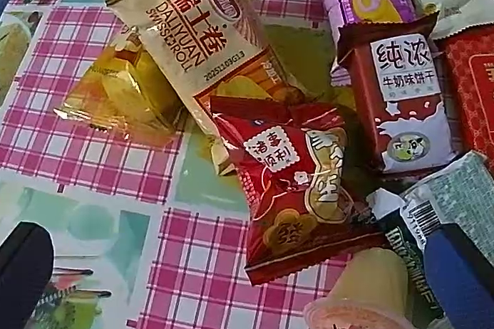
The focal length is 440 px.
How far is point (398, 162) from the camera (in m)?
0.186
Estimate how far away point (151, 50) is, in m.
0.193
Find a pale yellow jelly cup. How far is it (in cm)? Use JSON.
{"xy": [359, 317], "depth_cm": 14.8}
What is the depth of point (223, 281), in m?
0.192
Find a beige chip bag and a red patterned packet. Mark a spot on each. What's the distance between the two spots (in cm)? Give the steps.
Beige chip bag: pixel (189, 8), depth ≈ 18.9 cm
Red patterned packet: pixel (288, 153), depth ≈ 17.3 cm
Offset across the image ≈ 7.4 cm
Depth offset = 18.9 − 17.3 = 1.6 cm
Total distance = √(offset across the image² + depth offset²) = √(7.4² + 1.6²) = 7.6 cm
